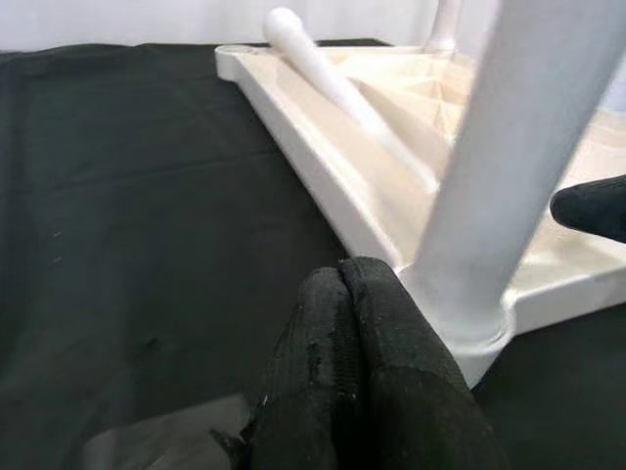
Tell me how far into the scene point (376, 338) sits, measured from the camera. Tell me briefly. Roughly 6.6 cm.
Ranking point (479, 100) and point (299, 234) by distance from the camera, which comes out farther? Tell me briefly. The more distant is point (299, 234).
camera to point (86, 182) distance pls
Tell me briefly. Depth: 33.0 cm.
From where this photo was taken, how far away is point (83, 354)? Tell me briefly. Somewhere near 20.6 cm.
